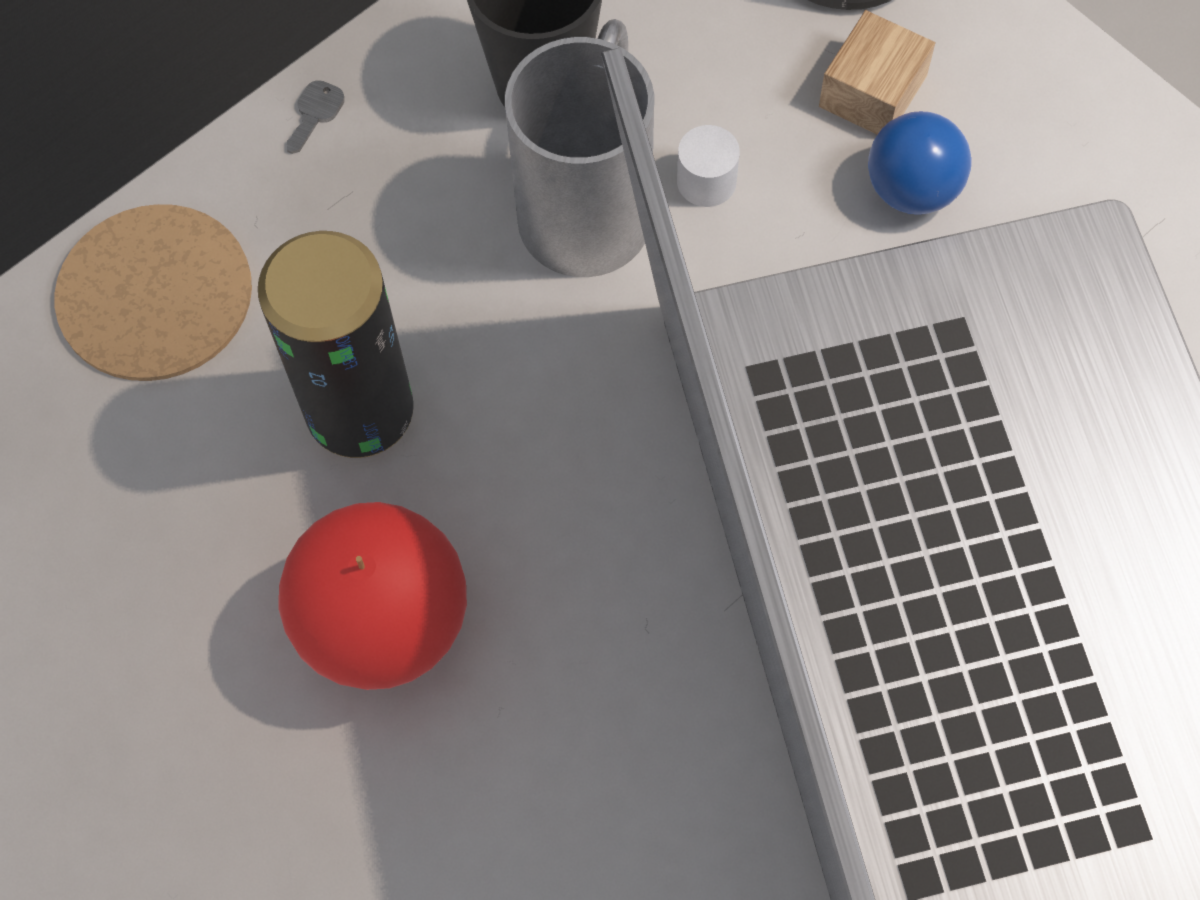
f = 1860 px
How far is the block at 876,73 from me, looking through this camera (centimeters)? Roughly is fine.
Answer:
roughly 94 cm
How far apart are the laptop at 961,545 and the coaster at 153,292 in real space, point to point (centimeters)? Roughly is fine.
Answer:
roughly 42 cm
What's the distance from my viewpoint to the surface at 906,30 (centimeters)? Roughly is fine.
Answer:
roughly 95 cm
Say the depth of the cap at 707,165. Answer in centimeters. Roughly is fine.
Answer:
roughly 93 cm
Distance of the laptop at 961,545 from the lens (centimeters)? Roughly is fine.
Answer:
roughly 86 cm
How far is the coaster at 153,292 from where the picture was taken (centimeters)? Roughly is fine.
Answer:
roughly 93 cm
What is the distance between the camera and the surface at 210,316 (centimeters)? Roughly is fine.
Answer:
roughly 92 cm
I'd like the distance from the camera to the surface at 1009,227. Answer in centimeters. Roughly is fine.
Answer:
roughly 93 cm
